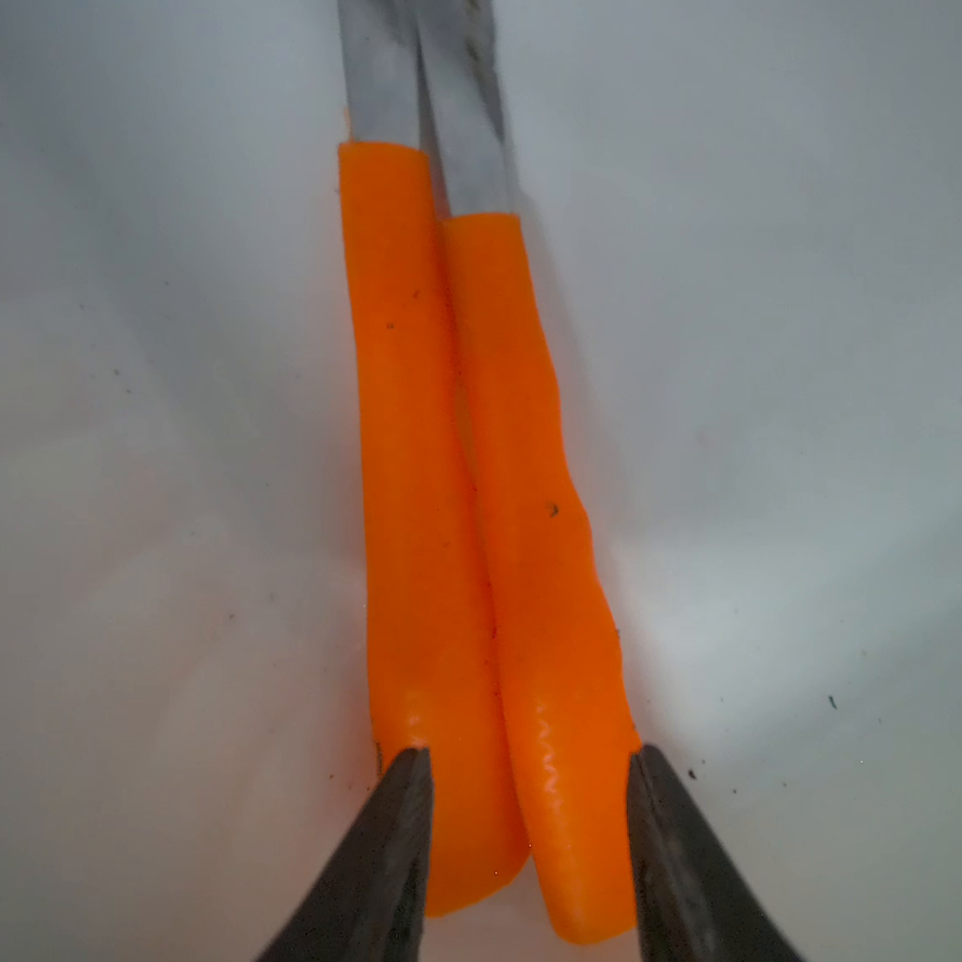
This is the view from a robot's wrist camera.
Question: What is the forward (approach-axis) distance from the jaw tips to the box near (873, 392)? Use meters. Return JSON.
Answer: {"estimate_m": 0.068}

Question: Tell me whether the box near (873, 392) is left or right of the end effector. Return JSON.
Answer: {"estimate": "right"}

